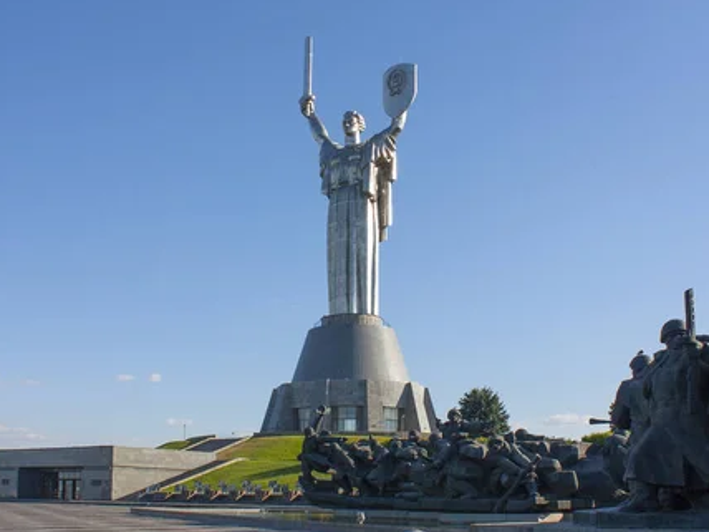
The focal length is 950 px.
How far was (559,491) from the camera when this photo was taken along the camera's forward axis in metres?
18.0

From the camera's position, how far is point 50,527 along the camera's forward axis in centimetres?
1642

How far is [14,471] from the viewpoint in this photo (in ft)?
135

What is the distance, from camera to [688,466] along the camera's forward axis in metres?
11.0

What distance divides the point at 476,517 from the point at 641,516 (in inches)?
268

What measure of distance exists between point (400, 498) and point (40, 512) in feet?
31.2

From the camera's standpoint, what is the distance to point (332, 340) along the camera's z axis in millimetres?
52914

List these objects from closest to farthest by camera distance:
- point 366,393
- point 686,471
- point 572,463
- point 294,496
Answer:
point 686,471
point 572,463
point 294,496
point 366,393

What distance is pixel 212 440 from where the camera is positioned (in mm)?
50351

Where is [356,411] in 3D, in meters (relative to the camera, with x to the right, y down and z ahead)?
(0.13, 7.77, 50.33)

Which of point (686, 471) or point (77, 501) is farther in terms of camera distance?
point (77, 501)

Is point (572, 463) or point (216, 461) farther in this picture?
point (216, 461)

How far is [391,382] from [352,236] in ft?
28.6

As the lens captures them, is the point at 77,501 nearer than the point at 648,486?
No

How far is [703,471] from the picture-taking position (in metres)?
10.8

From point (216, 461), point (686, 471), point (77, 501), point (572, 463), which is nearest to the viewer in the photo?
point (686, 471)

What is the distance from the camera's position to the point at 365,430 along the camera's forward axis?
161 ft

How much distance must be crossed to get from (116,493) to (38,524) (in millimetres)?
19288

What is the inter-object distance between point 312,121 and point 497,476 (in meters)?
39.7

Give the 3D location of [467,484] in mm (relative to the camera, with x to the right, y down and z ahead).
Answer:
(2272, 4381, 18914)

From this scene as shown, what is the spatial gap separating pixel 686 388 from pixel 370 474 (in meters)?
12.4

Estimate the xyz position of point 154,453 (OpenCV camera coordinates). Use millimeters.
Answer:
(-8172, 7661, 38518)

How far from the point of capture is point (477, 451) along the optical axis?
1874 cm
